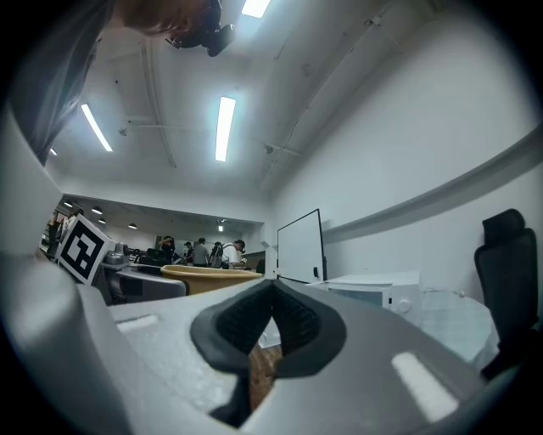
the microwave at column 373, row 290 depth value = 39.6 cm
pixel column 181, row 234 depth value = 503.0 cm
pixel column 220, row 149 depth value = 195.6 cm
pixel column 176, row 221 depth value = 509.2 cm
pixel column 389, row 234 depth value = 93.6 cm
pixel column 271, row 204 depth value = 365.1 cm
